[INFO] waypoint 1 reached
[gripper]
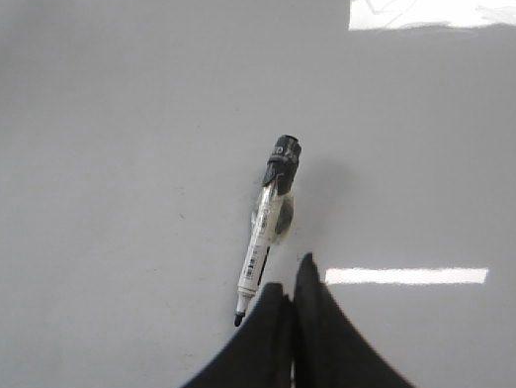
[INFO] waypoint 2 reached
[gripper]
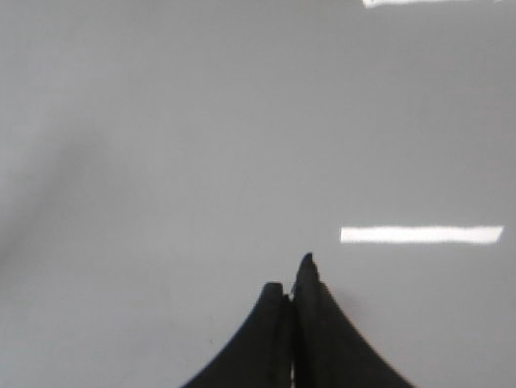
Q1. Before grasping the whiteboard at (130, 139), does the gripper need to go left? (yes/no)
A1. Yes

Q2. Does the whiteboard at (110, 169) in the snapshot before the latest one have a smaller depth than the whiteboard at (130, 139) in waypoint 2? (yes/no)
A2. Yes

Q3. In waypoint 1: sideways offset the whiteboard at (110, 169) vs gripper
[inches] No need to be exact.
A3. 5 in to the left

